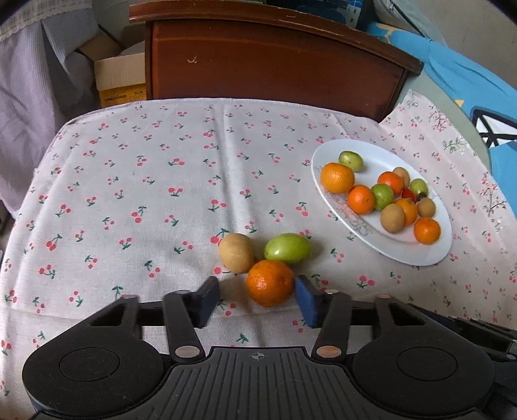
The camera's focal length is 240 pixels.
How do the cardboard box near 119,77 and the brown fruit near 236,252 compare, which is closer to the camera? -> brown fruit
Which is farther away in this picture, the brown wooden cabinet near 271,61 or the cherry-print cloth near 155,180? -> brown wooden cabinet
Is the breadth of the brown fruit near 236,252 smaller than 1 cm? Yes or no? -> No.
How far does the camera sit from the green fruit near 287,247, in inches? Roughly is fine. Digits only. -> 7
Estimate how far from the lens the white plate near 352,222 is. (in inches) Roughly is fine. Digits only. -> 8
